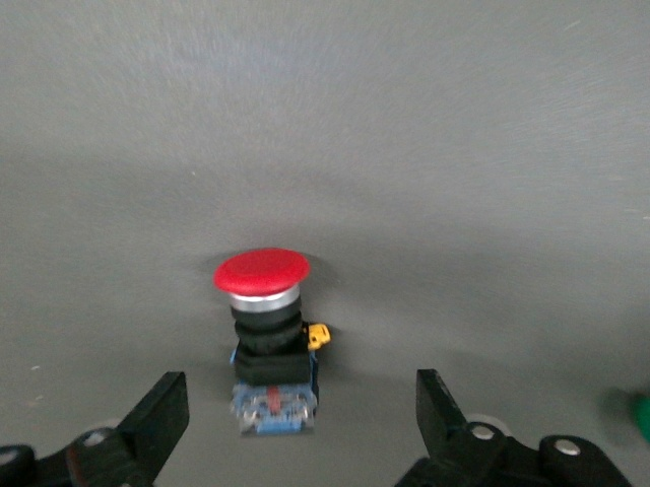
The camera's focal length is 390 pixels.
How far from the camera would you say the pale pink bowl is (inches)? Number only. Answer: No pale pink bowl in this image
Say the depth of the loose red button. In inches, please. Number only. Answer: 6.2
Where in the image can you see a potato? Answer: Not in frame
